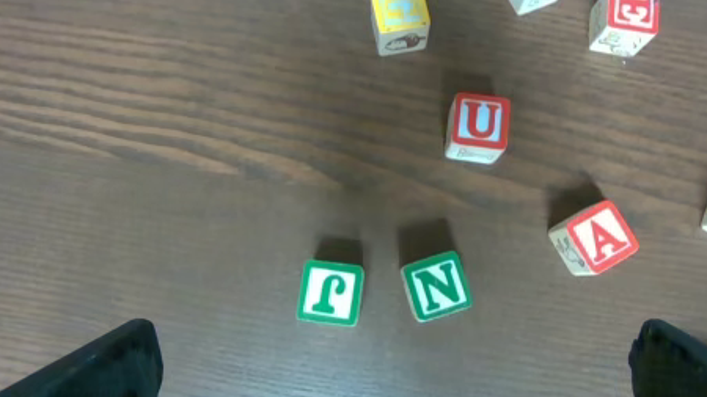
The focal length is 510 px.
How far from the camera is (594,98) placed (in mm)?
303

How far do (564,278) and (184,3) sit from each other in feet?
0.95

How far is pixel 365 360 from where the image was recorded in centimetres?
28.3

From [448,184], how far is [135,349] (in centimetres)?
22.9

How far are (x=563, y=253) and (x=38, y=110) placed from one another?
323 millimetres

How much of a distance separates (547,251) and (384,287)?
9.6 cm

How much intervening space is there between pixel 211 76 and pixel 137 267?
0.12 metres

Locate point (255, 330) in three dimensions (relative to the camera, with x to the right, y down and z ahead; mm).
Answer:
(-53, 72, 289)

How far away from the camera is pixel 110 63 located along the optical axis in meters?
0.32

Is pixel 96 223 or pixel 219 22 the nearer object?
pixel 96 223

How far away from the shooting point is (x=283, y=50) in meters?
0.32

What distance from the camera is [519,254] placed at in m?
0.29

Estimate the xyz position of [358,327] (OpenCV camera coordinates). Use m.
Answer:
(0.004, 0.071, 0.286)

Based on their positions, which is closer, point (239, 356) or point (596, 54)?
point (239, 356)

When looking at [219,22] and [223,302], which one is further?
[219,22]

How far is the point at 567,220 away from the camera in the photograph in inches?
10.43

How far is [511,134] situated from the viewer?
0.30 m

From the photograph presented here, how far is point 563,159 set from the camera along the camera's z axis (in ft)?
0.97

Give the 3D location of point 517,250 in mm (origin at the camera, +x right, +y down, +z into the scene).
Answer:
(95, 30, 289)

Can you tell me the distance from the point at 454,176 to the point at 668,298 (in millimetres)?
140

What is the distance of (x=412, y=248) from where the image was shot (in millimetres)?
292
